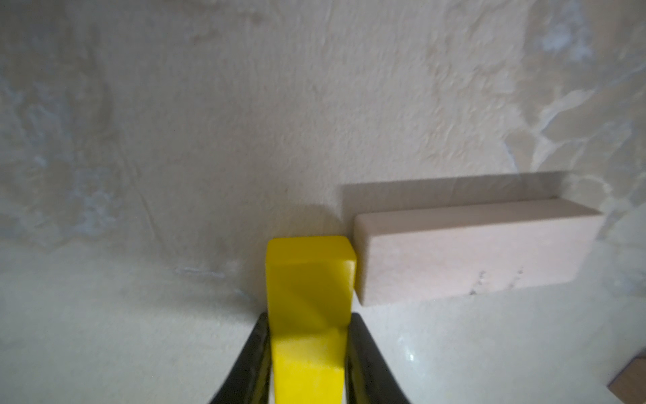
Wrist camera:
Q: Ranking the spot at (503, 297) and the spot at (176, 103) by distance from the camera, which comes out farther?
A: The spot at (503, 297) is the farther one.
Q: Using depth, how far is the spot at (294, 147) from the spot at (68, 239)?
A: Just about 8cm.
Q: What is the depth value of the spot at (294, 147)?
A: Around 7cm.
